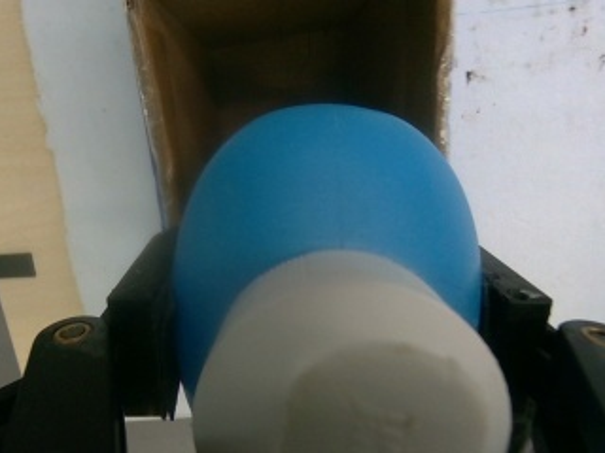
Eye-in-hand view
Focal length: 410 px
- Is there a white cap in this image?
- yes
